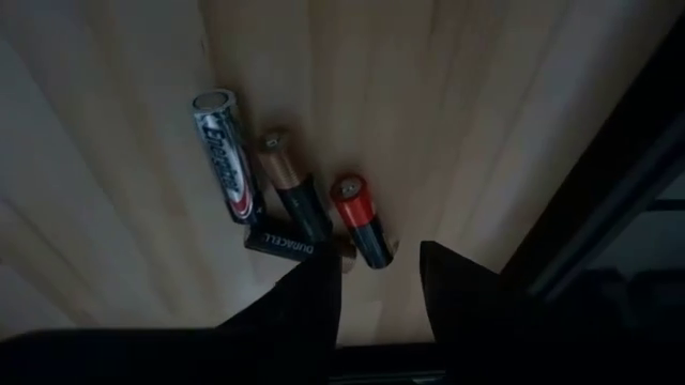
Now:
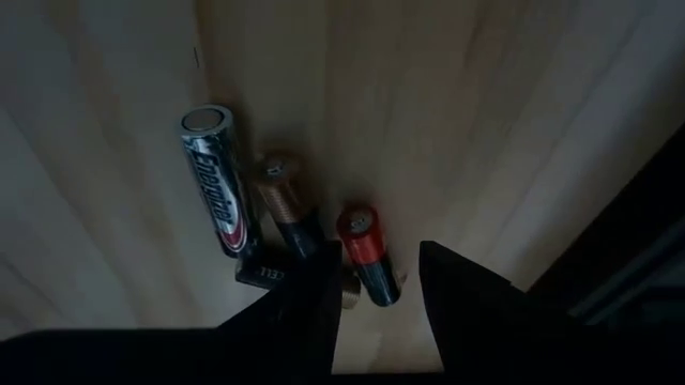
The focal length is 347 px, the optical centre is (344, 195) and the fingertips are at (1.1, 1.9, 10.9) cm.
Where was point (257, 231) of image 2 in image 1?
[261, 199]
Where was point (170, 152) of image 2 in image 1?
[184, 131]
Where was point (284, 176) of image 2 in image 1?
[280, 148]
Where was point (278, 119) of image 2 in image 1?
[273, 98]
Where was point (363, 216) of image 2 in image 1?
[352, 183]
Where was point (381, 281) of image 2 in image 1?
[373, 243]
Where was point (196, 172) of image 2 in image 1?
[206, 146]
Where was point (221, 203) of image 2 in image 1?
[228, 173]
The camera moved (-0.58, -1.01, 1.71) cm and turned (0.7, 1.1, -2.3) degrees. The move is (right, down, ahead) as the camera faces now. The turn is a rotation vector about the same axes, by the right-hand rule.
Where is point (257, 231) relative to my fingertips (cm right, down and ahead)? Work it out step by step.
Match in image 1: (261, 199)
Lens distortion: small
Corrected for the turn = (261, 199) rotated by (-0.7, -1.1, 2.3) degrees = (254, 200)
Parallax in y = 200 − 231 = -31 px
Pixels from centre = 200 − 195 = 5 px
Depth = (focal length × move down − pixels from centre × move ahead) / parallax = (347 × (-1.01) − 5 × 1.71) / (-31) = (-350.47 − 8.55) / (-31) = -359.02 / (-31) = 11.6 cm
Right of the camera = (x − centre x) × depth / focal length = (257 − 344) × 11.6 / 347 = -2.9 cm
Down from the camera = (y − centre y) × depth / focal length = (231 − 195) × 11.6 / 347 = 1.2 cm
Offset = (right, down, depth) − fingertips = (-2.9, 1.2, 11.6) − (1.1, 1.9, 10.9) = (-4.0, -0.7, 0.7) cm
Between the fingers? maybe
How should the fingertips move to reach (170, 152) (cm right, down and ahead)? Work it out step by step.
Match in image 1: (184, 131)
Lens distortion: small
Corrected for the turn = (184, 131) rotated by (-0.7, -1.1, 2.3) degrees = (179, 128)
Parallax in y = 128 − 152 = -24 px
Pixels from centre = 128 − 195 = -67 px
Depth = (focal length × move down − pixels from centre × move ahead) / parallax = (347 × (-1.01) − (-67) × 1.71) / (-24) = (-350.47 − (-114.57)) / (-24) = -235.9 / (-24) = 9.8 cm
Right of the camera = (x − centre x) × depth / focal length = (170 − 344) × 9.8 / 347 = -4.9 cm
Down from the camera = (y − centre y) × depth / focal length = (152 − 195) × 9.8 / 347 = -1.2 cm
Offset = (right, down, depth) − fingertips = (-4.9, -1.2, 9.8) − (1.1, 1.9, 10.9) = (-6.0, -3.1, -1.1) cm
Between the fingers? no
